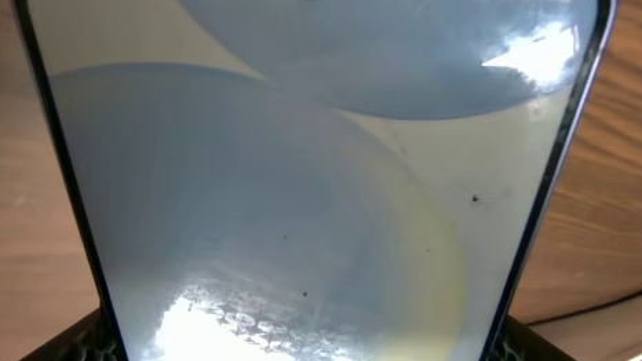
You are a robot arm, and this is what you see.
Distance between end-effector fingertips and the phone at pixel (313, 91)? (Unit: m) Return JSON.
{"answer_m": 0.056}
